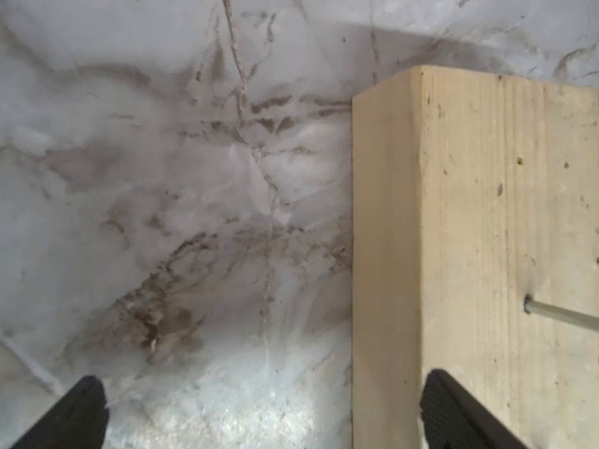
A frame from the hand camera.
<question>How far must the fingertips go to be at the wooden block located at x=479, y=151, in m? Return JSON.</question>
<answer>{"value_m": 0.096}</answer>
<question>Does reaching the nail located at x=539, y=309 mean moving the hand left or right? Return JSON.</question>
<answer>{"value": "right"}</answer>
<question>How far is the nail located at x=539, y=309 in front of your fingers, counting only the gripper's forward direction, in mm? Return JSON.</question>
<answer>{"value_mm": 31}</answer>
